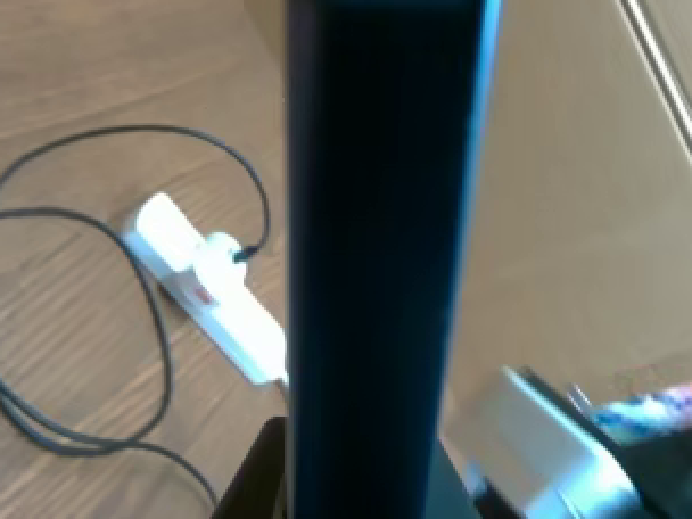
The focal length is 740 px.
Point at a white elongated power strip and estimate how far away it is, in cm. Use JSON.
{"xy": [192, 262], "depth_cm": 64.1}
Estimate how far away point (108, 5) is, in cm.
75.7
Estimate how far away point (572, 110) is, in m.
0.936
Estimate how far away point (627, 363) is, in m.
1.003
